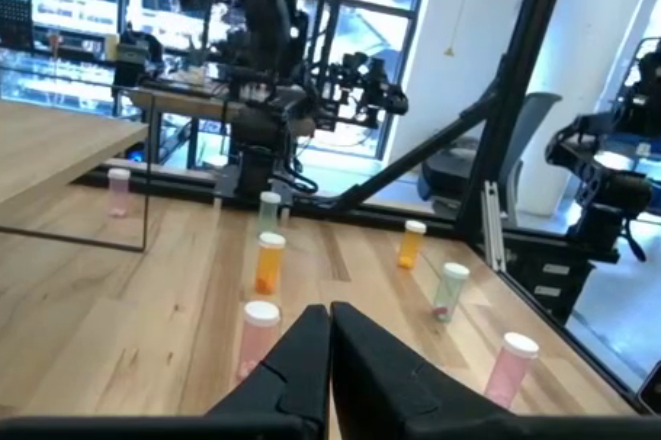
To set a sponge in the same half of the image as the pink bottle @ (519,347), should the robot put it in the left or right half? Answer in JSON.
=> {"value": "right"}
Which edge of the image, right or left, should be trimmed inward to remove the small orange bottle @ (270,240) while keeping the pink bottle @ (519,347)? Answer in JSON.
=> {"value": "left"}
